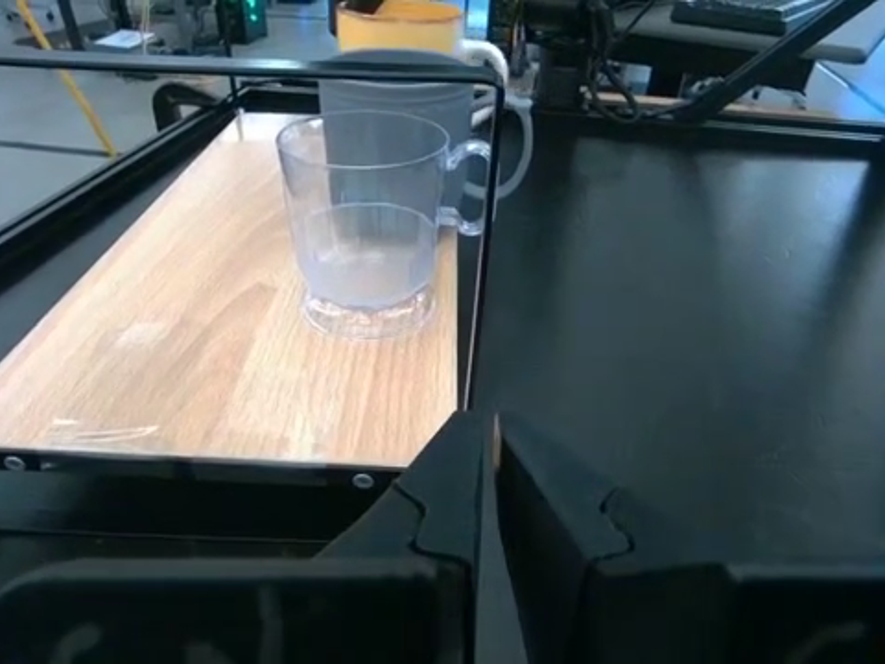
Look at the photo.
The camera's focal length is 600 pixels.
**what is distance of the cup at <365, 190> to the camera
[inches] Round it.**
about 9 in

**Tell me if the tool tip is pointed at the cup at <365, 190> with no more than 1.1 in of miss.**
no

